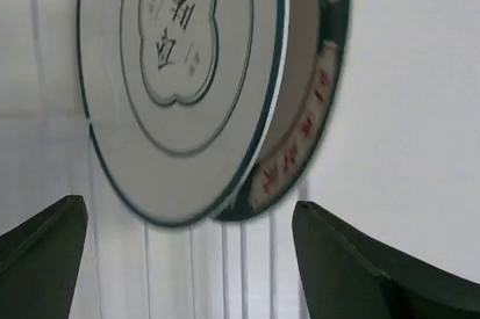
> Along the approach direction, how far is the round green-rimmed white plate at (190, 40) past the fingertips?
7.8cm
